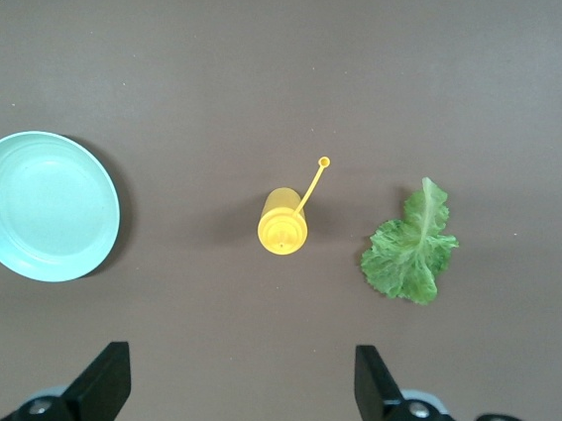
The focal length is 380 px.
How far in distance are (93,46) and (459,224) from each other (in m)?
0.52

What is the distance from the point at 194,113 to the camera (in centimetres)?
48.4

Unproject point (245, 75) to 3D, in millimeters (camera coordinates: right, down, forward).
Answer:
(-44, -167, 475)

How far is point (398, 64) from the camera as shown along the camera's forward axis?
471mm

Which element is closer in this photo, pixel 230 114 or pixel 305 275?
pixel 230 114

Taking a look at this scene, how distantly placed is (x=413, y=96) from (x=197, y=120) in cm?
27.2

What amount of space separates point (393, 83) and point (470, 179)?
15.9 cm

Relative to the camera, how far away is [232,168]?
498 mm

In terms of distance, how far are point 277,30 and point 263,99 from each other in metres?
0.08

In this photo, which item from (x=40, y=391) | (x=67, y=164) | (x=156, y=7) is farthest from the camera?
(x=40, y=391)

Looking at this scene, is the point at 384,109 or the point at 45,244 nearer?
the point at 384,109

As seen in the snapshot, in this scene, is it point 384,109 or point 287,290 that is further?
point 287,290

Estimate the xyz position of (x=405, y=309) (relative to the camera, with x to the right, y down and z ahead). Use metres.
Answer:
(0.174, 0.138, 0.537)

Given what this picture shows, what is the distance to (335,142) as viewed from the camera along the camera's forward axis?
19.31 inches

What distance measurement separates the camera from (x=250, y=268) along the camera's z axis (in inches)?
20.67

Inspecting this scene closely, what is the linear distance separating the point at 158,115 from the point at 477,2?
1.342 ft

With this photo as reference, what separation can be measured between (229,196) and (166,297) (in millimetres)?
172

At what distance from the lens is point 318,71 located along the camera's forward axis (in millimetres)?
473

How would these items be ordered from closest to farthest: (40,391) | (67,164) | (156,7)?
(156,7) → (67,164) → (40,391)

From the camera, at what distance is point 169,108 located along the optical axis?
483 mm

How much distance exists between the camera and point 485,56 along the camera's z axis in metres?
0.47

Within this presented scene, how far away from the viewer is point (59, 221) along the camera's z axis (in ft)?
1.67

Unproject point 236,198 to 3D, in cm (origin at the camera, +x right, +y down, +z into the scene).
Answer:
(-5.9, -1.6, 50.5)
